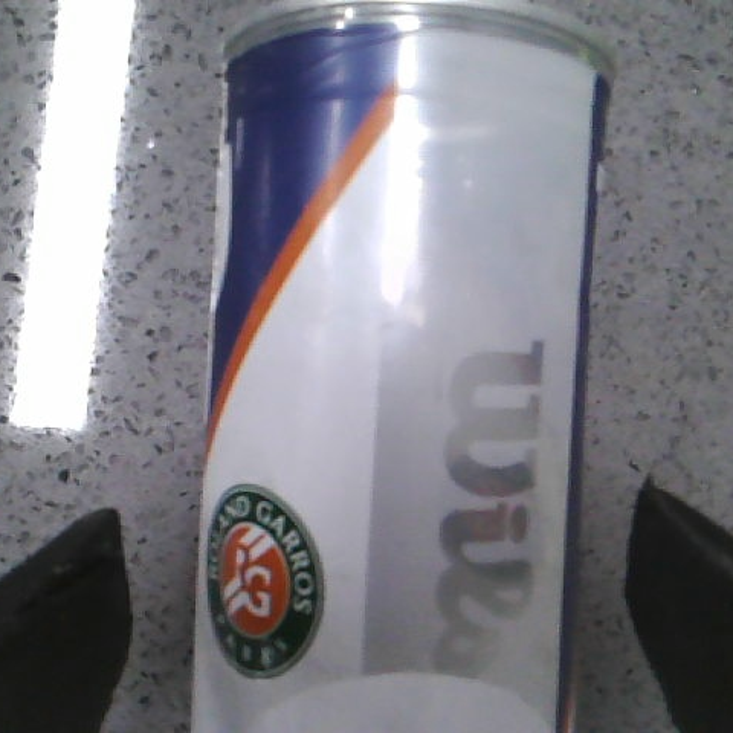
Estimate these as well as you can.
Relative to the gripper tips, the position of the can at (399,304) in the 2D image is higher.
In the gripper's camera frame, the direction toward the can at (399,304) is up.
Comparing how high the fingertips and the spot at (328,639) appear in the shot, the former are higher.
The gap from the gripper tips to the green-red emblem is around 2.3 cm.
